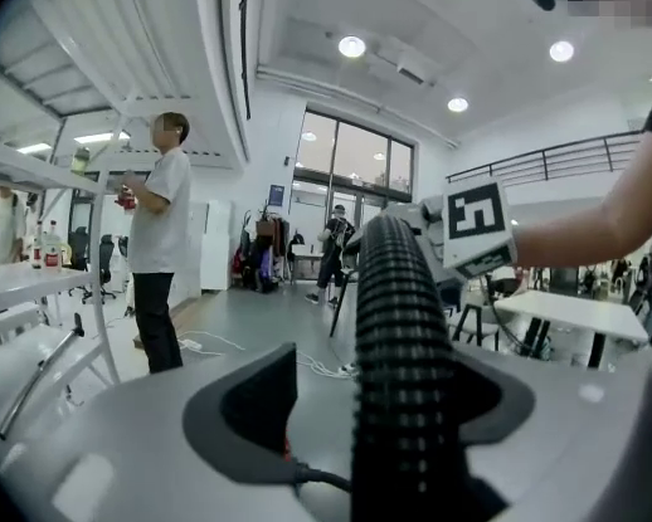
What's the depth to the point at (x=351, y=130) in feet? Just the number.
14.8
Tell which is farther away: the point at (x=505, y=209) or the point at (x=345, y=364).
point at (x=345, y=364)
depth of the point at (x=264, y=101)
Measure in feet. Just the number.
12.0
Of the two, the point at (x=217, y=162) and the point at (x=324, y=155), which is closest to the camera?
point at (x=217, y=162)
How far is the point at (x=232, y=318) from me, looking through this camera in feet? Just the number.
7.5
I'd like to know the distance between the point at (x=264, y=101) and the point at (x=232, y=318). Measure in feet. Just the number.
15.3
